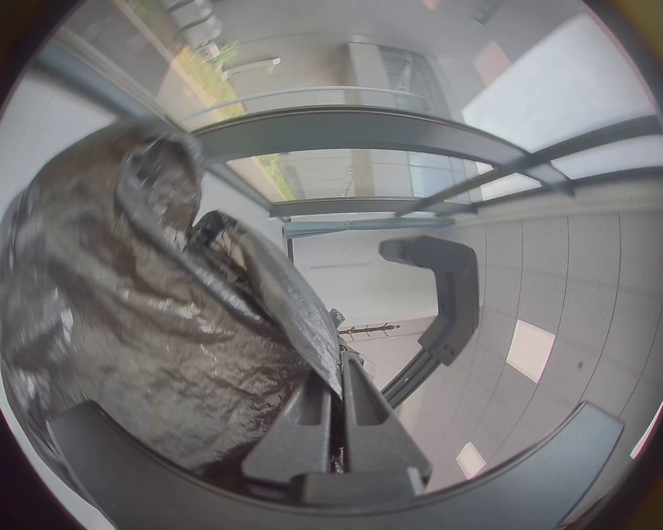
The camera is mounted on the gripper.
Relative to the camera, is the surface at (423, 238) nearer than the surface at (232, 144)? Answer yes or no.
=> yes
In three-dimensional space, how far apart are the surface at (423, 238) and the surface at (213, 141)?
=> approximately 86.1 centimetres
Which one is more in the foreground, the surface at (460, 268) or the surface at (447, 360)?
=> the surface at (460, 268)
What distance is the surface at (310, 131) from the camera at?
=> approximately 59.5 centimetres
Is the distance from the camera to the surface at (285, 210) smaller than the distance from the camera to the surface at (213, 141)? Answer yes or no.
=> no
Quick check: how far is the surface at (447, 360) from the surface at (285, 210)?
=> approximately 208.3 centimetres
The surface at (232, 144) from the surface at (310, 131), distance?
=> approximately 32.0 centimetres
